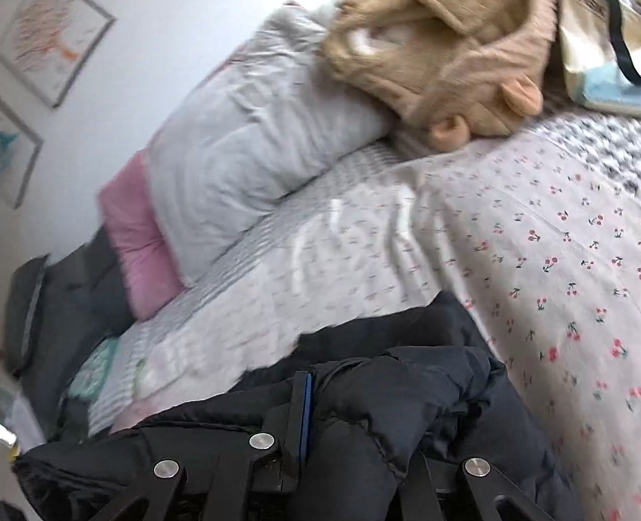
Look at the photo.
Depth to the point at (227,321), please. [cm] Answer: 60.7 centimetres.
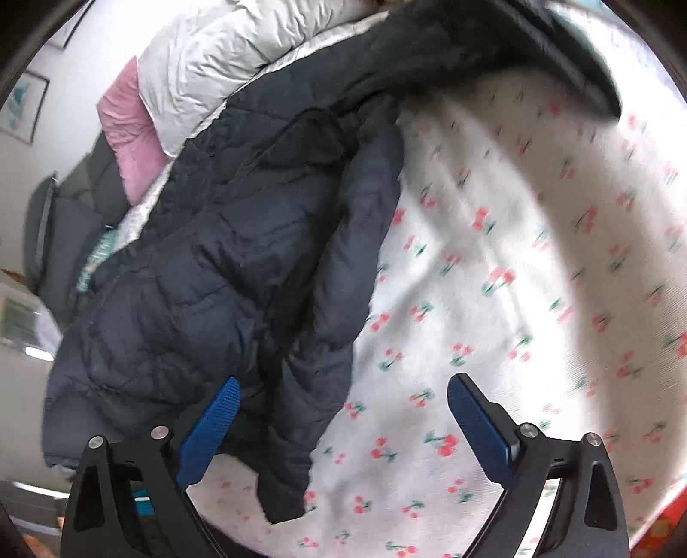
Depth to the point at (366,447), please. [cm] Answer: 13.8 centimetres.
